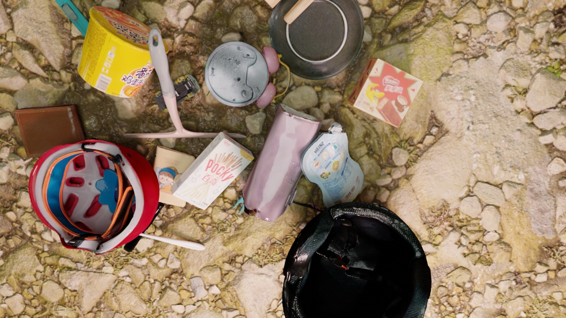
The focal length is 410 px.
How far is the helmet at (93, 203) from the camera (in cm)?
78.0
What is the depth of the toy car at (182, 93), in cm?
77.9
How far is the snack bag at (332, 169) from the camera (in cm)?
74.9
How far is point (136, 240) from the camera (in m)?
0.848
